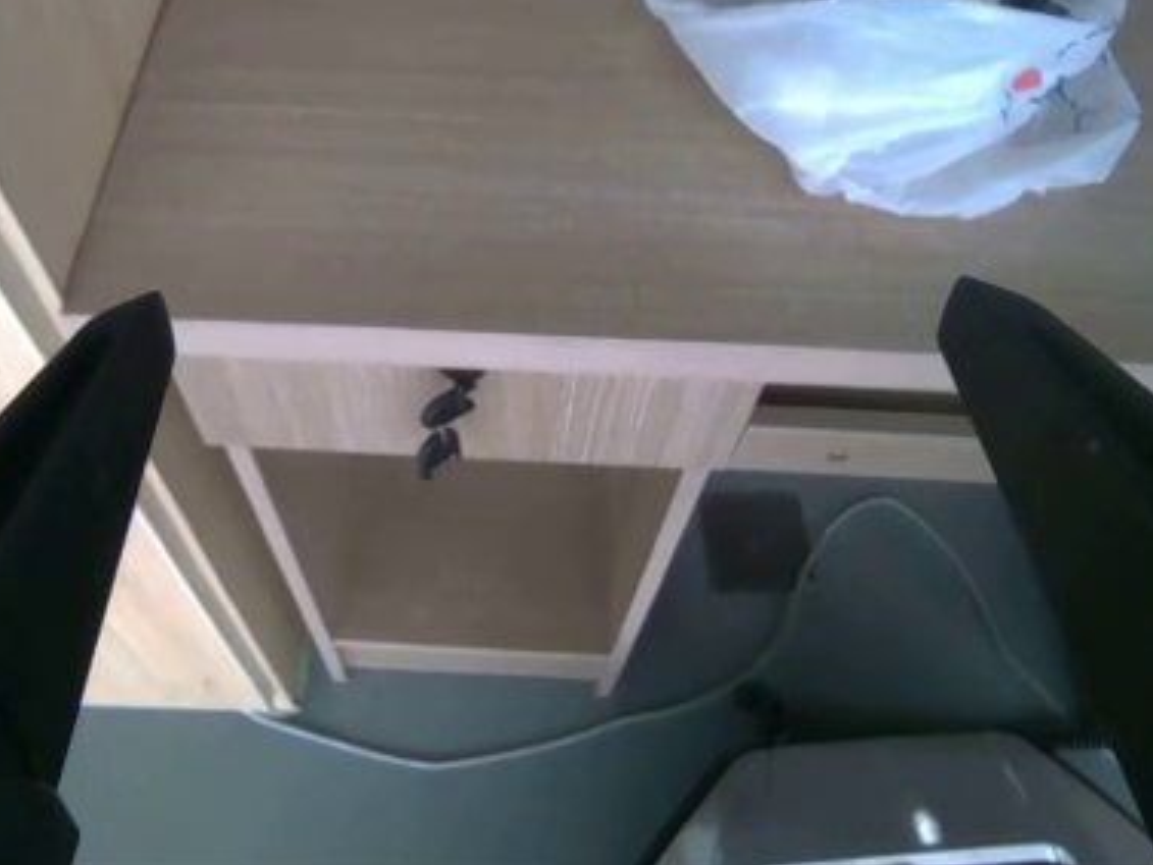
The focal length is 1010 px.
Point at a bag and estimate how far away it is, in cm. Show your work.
Location: (943, 102)
Endpoints: (649, 6), (1123, 6)
Size in pixels = 1123 − 649 = 474 px
Real size ≈ 21.3 cm
Depth = focal length × real size / size in pixels = 1010 × 21.3 / 474 = 45.4 cm
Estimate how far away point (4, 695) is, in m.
0.087
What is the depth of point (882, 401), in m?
0.532
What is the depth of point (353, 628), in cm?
98.7
